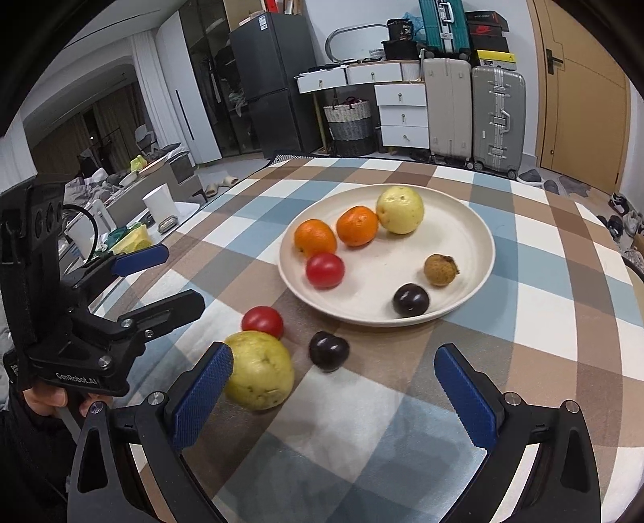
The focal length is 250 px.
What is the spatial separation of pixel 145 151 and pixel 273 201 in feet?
15.032

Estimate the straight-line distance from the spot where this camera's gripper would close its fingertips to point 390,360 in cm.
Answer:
5.8

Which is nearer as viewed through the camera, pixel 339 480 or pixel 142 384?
pixel 339 480

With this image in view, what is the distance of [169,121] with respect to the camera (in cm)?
241.6

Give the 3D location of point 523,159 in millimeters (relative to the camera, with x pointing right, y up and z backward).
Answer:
(1681, 1055, -1511)

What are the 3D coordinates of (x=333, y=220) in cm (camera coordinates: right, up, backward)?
(0.0, 6.8, -28.4)

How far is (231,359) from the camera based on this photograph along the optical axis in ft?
0.361

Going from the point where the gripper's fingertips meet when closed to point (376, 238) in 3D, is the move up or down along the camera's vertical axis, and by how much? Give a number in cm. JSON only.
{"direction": "up", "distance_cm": 7.9}

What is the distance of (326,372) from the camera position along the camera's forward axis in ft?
0.552

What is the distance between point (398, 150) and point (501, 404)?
2.042 metres

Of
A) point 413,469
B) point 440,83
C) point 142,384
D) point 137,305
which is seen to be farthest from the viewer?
point 440,83

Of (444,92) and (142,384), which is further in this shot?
(444,92)

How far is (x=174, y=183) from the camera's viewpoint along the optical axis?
1.156m

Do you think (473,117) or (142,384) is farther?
(473,117)

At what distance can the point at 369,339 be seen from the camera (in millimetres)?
181

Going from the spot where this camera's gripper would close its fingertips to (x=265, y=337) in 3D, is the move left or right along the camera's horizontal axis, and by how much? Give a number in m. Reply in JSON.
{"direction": "left", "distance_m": 0.043}

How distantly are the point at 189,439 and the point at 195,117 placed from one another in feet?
12.110

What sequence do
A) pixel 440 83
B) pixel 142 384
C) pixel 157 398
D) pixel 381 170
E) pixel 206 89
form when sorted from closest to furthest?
pixel 157 398 → pixel 142 384 → pixel 381 170 → pixel 440 83 → pixel 206 89

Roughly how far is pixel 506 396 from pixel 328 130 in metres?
2.439

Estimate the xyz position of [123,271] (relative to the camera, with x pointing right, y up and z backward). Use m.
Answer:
(-0.199, 0.007, -0.170)

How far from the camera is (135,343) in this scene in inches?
3.79

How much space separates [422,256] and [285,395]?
17.3 centimetres

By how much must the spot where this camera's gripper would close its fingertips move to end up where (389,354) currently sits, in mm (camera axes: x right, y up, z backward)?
(39, -18, -40)

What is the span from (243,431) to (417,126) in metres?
1.935

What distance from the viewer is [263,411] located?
152 millimetres

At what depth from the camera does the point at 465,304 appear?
184mm

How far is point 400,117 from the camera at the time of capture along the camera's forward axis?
149.1 cm
